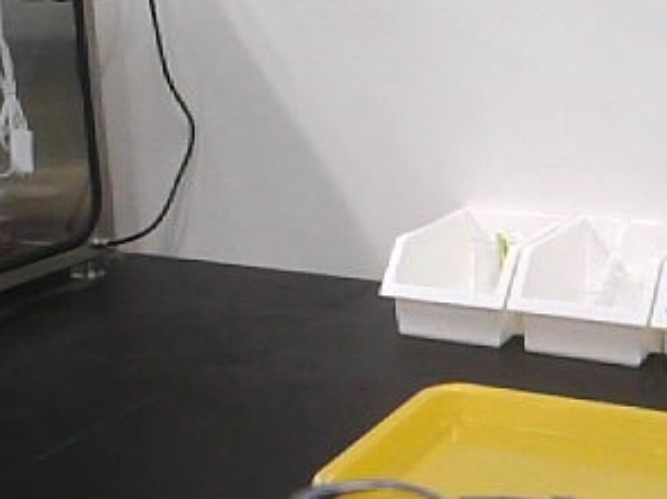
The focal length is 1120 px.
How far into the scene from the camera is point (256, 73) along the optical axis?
1.607 metres

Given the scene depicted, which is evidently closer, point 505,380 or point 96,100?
point 505,380

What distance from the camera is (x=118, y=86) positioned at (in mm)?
1738

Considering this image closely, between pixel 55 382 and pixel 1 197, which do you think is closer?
pixel 55 382

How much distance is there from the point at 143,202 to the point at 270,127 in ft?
0.899

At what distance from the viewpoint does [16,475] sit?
3.267 feet

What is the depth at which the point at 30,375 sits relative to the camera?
4.122ft

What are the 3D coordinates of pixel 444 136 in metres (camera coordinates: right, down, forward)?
(0.147, -0.150, 1.477)

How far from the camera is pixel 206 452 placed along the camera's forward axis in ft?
3.338

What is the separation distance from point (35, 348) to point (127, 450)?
362 mm

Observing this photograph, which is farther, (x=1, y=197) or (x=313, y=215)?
(x=313, y=215)

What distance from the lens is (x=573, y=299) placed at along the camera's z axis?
1.340m

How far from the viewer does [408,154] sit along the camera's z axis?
151.2 cm

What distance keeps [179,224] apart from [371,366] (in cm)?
61.0

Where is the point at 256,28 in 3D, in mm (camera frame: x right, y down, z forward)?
(-108, -313, 1590)

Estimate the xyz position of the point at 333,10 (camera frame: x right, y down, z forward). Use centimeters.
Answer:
(0.1, -32.4, 152.1)

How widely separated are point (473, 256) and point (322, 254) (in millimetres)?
256

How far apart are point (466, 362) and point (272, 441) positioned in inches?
11.12

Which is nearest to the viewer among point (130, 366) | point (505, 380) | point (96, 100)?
point (505, 380)

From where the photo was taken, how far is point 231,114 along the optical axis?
1.645 meters

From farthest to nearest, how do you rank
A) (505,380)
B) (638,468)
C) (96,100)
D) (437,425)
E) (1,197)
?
(96,100) > (1,197) > (505,380) > (437,425) > (638,468)

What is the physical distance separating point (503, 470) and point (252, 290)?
0.670m

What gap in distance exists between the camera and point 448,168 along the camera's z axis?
1.485 meters
